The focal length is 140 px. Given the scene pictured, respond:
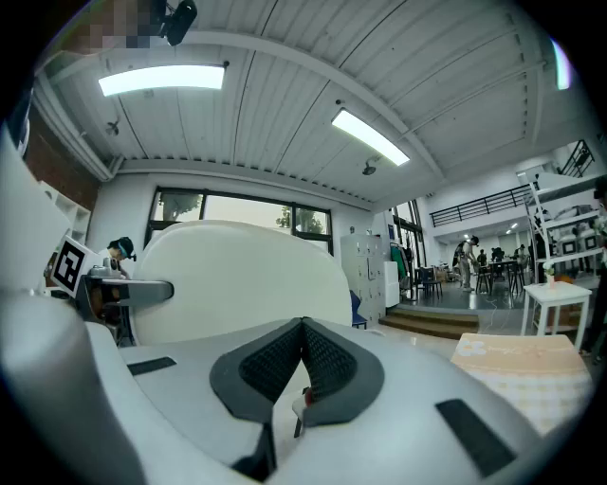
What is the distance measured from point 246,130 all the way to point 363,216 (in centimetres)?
304.5

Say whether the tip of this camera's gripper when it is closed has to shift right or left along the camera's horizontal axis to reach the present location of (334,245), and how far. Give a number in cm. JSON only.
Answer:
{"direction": "right", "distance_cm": 66.0}

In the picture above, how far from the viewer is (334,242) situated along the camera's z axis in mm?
3053

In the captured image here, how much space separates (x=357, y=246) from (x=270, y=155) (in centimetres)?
208.2

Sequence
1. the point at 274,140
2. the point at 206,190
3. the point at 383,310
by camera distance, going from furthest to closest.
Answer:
1. the point at 383,310
2. the point at 206,190
3. the point at 274,140

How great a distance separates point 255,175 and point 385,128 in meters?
1.986

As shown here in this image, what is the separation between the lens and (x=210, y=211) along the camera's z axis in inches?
83.81

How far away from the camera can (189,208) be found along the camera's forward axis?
6.436 ft

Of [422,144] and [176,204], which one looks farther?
[176,204]

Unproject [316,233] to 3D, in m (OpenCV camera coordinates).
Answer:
(0.259, -0.274, 2.965)

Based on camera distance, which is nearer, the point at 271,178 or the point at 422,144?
the point at 422,144

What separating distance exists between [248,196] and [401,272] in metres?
3.869

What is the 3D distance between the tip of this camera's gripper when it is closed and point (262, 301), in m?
0.092

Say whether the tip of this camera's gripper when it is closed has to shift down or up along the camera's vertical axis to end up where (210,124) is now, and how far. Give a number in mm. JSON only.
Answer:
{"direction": "up", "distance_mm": 1523}

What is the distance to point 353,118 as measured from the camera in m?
1.032

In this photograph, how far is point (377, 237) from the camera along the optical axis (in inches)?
112.15

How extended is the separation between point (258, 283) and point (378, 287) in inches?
118.53

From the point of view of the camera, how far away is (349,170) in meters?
2.273

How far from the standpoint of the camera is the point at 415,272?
3.449 metres

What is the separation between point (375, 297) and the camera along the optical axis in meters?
2.564

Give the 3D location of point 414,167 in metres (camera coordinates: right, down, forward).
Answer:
(1.973, -1.417, 1.994)

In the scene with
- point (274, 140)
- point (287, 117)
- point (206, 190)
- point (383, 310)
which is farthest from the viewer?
point (383, 310)

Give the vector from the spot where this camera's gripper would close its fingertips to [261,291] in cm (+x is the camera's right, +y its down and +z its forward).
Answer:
(-5.0, 0.7, 7.9)

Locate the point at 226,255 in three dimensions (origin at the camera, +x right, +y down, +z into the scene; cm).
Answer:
(-10.5, 1.2, 18.2)

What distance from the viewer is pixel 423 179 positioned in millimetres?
2296

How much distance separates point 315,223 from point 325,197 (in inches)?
22.89
